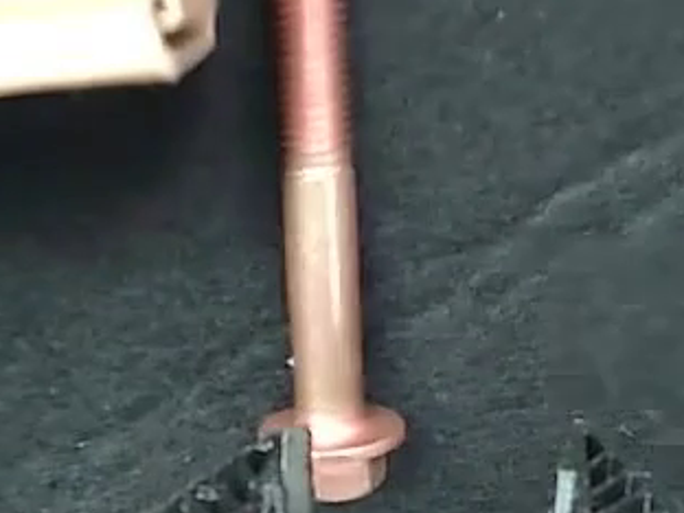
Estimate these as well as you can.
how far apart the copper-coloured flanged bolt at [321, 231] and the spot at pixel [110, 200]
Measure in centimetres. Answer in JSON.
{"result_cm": 3.5}
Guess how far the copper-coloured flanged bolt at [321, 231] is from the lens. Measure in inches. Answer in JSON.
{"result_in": 5.9}
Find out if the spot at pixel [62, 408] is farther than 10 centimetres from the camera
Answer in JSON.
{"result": true}
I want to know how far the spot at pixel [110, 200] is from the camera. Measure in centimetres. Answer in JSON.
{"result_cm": 16.0}
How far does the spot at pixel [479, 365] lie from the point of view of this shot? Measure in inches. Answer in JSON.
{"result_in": 6.2}
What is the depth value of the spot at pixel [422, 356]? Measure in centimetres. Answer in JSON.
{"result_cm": 15.8}
